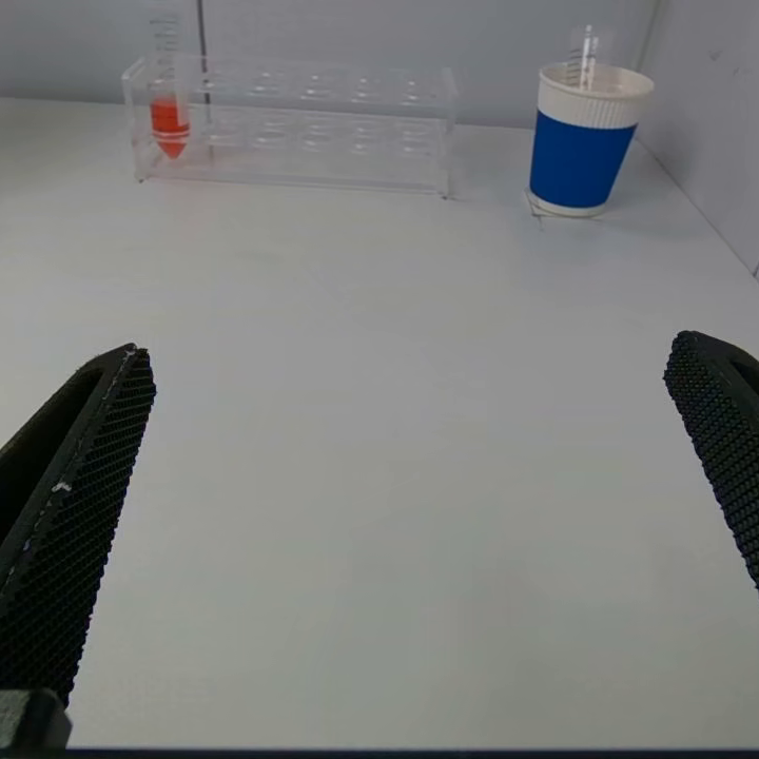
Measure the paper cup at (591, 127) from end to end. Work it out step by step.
Real span ≈ 10.7 cm
Endpoints: (583, 215), (597, 67)
Span in pixels = √((597 - 583)² + (215 - 67)²) = 149 px
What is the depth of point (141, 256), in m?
0.43
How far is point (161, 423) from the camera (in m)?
0.31
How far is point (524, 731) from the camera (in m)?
0.21
